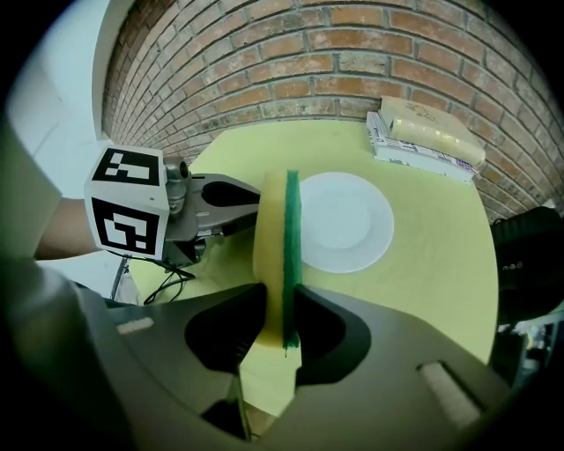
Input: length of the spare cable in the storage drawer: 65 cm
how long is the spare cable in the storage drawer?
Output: 65 cm
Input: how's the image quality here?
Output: it's a bit soft, with fisheye distortion and dark corners, but the scene is bright enough to make out.
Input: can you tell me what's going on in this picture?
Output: a gripper holds a yellow and green sponge over a light green table with a white plate on it, next to a brick wall, while another gripper with black and white markers reaches in from the left.
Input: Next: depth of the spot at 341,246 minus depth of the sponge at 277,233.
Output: Roughly 4.5 centimeters farther from the camera.
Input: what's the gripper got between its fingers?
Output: a yellow and green sponge
